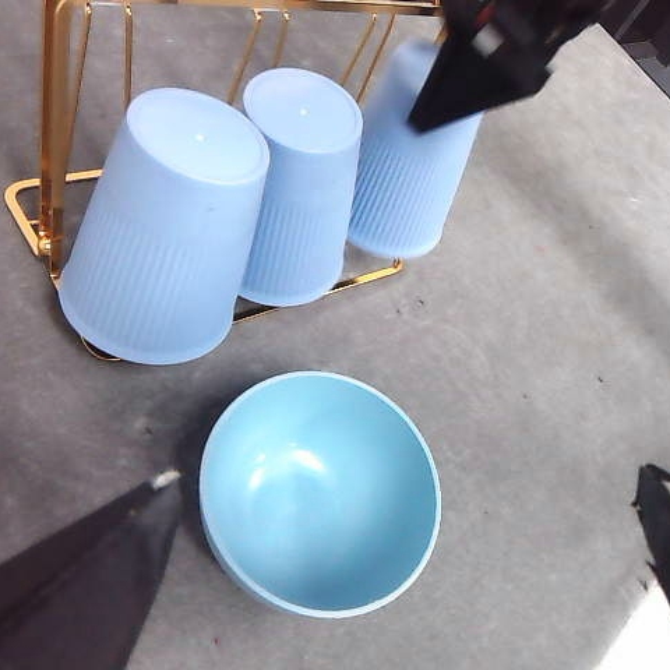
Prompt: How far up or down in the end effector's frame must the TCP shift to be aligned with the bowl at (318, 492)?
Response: Move the gripper 13.2 centimeters down.

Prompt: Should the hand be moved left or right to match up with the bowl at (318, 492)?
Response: left

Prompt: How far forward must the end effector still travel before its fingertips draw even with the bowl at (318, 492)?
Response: Still 19.2 centimeters.

